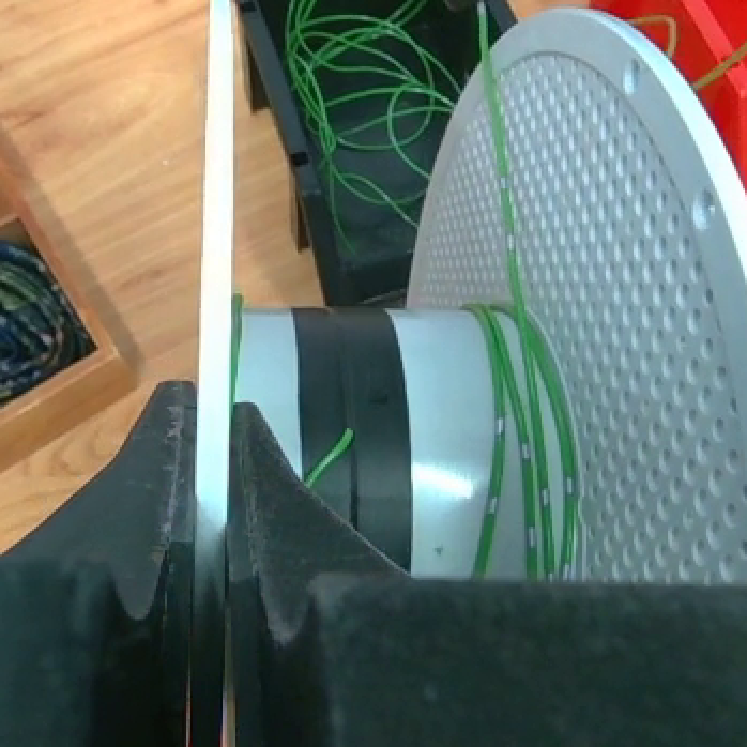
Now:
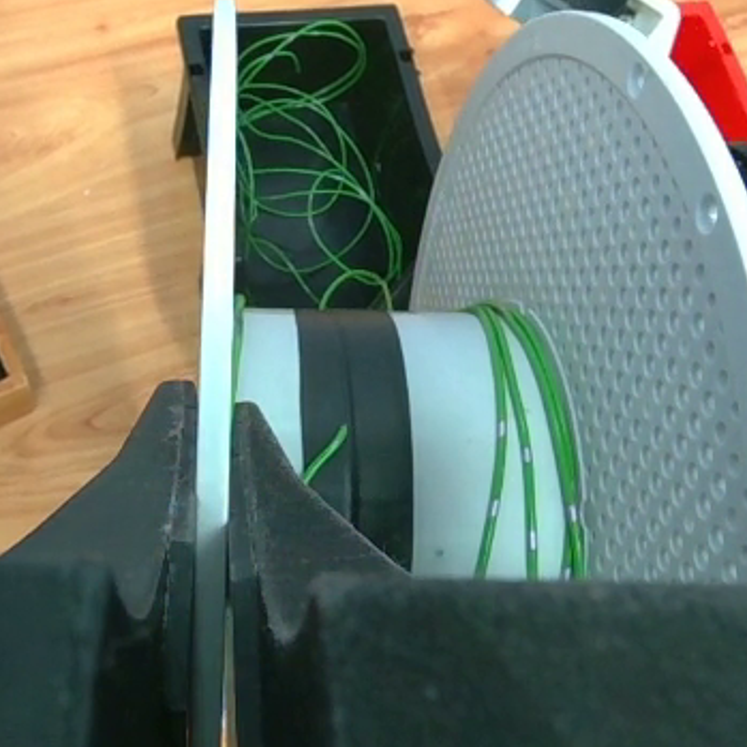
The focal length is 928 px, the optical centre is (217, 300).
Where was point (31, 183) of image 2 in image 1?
[108, 163]
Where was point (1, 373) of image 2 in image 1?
[90, 348]
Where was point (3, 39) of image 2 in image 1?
[65, 31]
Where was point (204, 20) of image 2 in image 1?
out of view
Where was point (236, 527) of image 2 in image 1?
on the gripper
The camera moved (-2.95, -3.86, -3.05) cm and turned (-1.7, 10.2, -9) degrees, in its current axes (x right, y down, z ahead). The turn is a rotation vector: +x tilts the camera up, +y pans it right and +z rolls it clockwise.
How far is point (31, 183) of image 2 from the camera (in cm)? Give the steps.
Same point in image 1: (108, 163)
Lens distortion: small
With the camera's turn undone = (108, 163) rotated by (1.7, -10.2, 9) degrees = (-39, 100)
Shift in y = 100 - 183 = -83 px
Pixels from centre = 100 - 300 = -200 px
Depth = (focal length × move down - pixels from centre × move ahead) / shift = (928 × (-3.86) - (-200) × (-3.05)) / (-83) = (-3582.08 - 610) / (-83) = -4192.08 / (-83) = 50.5 cm
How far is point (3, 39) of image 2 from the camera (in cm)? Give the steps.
Same point in image 1: (65, 31)
Lens distortion: small
With the camera's turn undone = (65, 31) rotated by (1.7, -10.2, 9) degrees = (-64, -46)
Shift in y = -46 - 39 = -85 px
Pixels from centre = -46 - 300 = -346 px
Depth = (focal length × move down - pixels from centre × move ahead) / shift = (928 × (-3.86) - (-346) × (-3.05)) / (-85) = (-3582.08 - 1055.3) / (-85) = -4637.38 / (-85) = 54.6 cm
